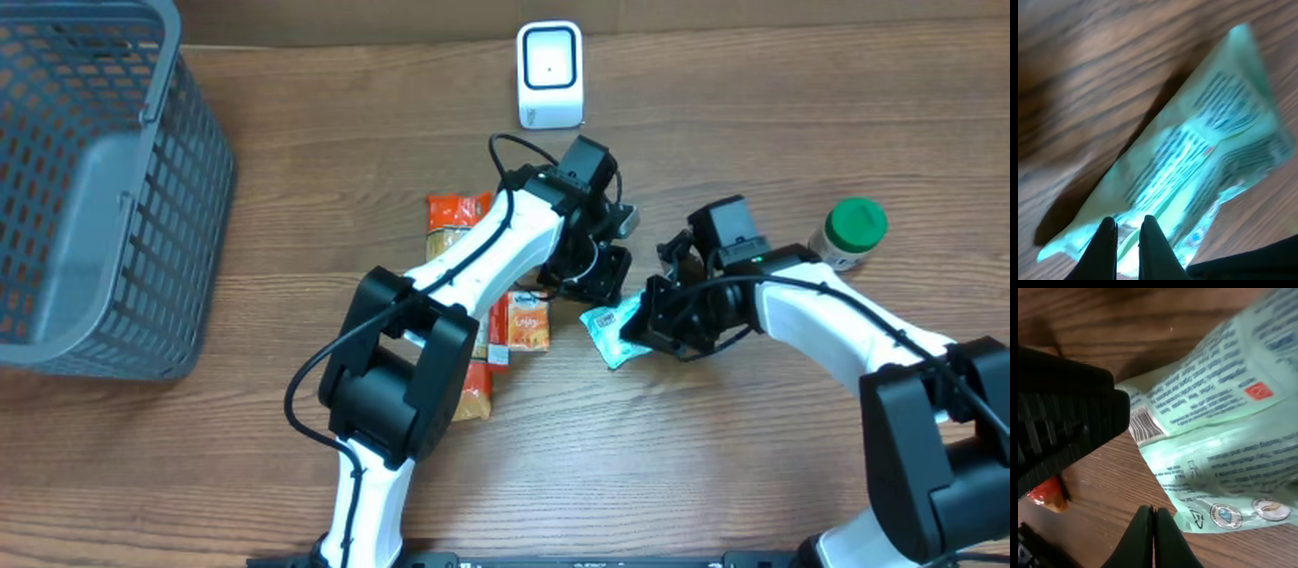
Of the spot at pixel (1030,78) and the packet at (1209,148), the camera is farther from the packet at (1209,148).
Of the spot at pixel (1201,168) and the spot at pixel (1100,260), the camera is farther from the spot at pixel (1201,168).
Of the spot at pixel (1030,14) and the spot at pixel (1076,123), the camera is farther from the spot at pixel (1076,123).
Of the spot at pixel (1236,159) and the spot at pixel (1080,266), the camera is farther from the spot at pixel (1236,159).
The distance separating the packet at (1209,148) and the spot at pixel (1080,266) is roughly 7.4 cm.
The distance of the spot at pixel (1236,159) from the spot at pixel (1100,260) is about 8.5 cm.
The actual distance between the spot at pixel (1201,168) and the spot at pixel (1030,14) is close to 9.2 cm.
